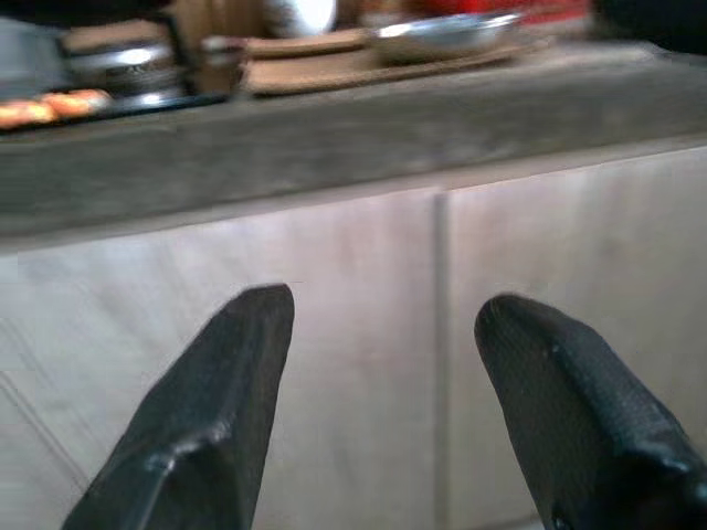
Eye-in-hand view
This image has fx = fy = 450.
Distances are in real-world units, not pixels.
distance from point (x=99, y=400) to point (x=64, y=442) is roughly 96 millimetres
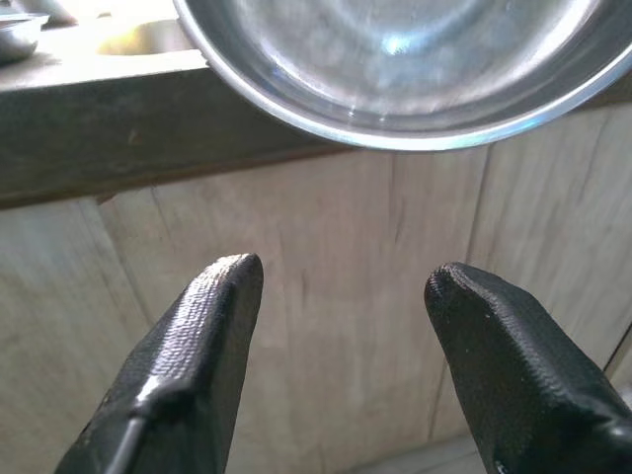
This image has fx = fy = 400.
distance from point (x=525, y=155) to point (x=314, y=431) is roughly 519 millimetres
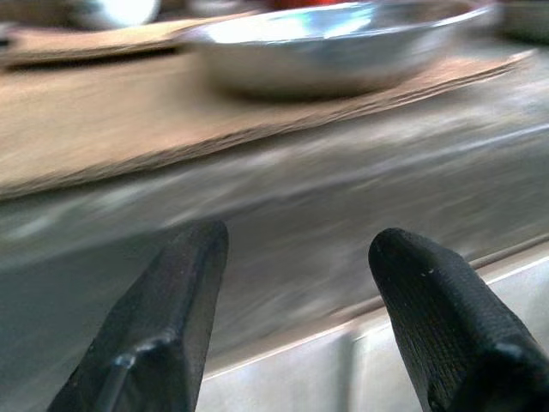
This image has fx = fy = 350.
distance from point (x=260, y=289) to point (x=178, y=123) is roughly 83 millimetres
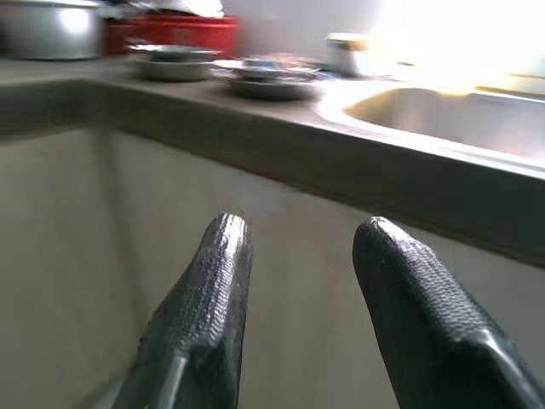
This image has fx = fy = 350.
distance from point (x=310, y=87) to point (x=375, y=195) is roughly 208 millimetres
